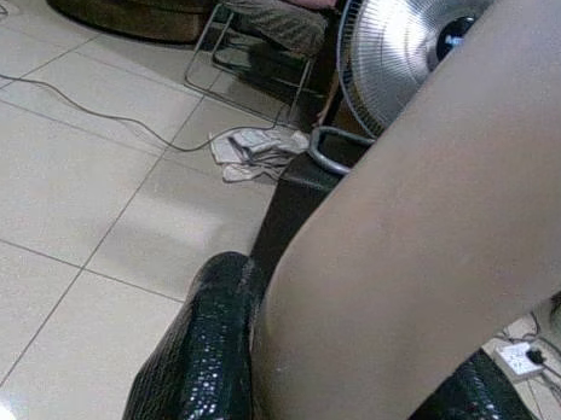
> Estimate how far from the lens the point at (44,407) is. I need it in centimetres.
71.4 centimetres.
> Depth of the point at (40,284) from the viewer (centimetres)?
87.1 centimetres.
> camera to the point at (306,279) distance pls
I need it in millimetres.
60 millimetres.
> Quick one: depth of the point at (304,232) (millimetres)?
69 millimetres.
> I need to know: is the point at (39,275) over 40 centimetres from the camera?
Yep.
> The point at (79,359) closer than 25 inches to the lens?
Nope.
